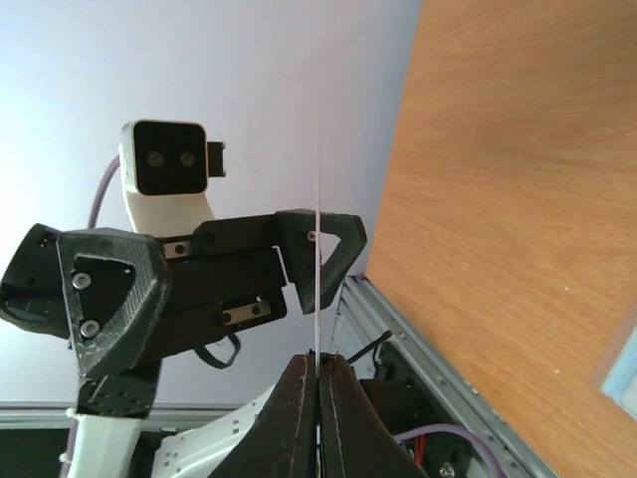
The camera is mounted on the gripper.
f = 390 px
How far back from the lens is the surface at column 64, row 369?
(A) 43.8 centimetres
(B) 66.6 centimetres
B
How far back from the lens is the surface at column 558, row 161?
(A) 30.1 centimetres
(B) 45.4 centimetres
A
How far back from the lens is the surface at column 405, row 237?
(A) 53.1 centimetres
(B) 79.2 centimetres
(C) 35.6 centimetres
A
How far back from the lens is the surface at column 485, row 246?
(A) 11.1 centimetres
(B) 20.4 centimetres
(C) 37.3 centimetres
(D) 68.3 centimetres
C
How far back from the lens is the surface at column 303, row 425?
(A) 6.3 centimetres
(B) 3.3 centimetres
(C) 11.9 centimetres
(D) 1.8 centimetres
A
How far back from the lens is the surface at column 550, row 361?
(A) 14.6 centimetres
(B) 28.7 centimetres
B
